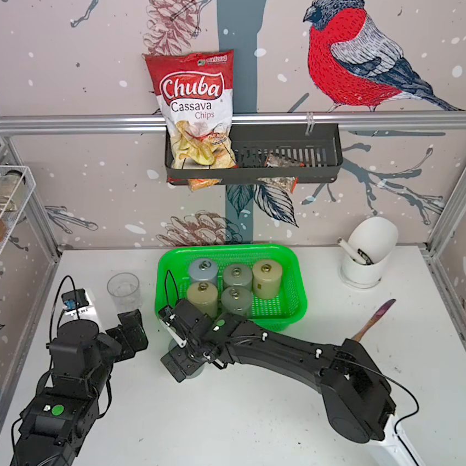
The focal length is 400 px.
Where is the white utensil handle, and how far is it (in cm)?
(355, 255), 106.1 cm
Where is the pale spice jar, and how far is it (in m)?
(6, 186), 0.875 m
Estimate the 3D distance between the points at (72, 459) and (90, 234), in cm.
83.4
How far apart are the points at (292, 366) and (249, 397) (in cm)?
36.1
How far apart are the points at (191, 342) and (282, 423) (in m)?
0.291
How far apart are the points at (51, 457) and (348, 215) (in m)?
1.030
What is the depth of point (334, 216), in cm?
121.3
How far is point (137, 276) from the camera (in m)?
1.049
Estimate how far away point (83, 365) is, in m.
0.559
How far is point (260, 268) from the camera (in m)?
1.044
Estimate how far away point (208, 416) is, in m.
0.895
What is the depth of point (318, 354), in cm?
58.1
